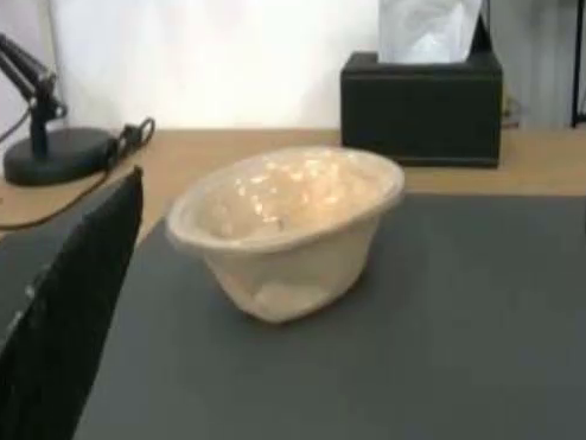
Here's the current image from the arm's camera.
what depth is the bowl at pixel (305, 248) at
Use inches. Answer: Roughly 16.8 inches from the viewpoint.
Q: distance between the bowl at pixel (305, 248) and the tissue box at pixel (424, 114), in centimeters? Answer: Looks like 35.1 centimeters.
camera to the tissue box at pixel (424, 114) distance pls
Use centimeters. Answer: The depth is 72.7 centimeters.
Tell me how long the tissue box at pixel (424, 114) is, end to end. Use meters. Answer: 0.199 meters.
